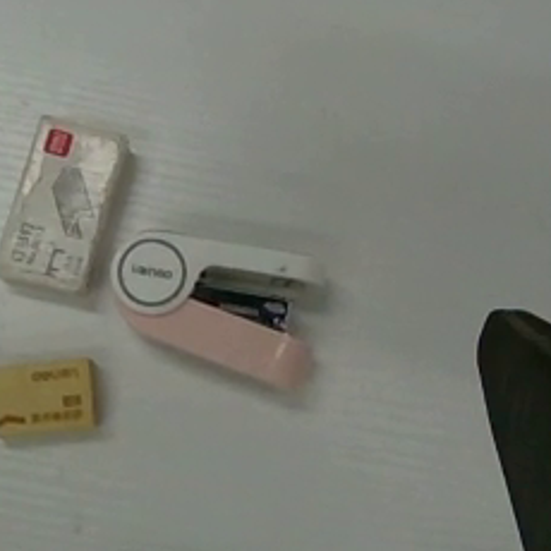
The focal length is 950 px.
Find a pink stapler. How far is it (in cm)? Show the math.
Pixel: (207, 298)
Endpoints: (119, 291), (289, 321)
Size in the image = sqrt((289 - 119)**2 + (321 - 291)**2) = 173 px
Physical size ~ 5.2 cm
Distance from the camera = focal length * physical size / size in the image = 950 * 5.2 / 173 = 28.6 cm
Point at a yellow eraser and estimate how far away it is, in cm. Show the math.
Pixel: (37, 398)
Endpoints: (38, 362), (45, 431)
Size in the image = sqrt((45 - 38)**2 + (431 - 362)**2) = 69 px
Physical size ~ 2.1 cm
Distance from the camera = focal length * physical size / size in the image = 950 * 2.1 / 69 = 28.9 cm
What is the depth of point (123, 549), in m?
0.290
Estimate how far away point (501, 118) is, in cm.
32.0
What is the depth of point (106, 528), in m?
0.292
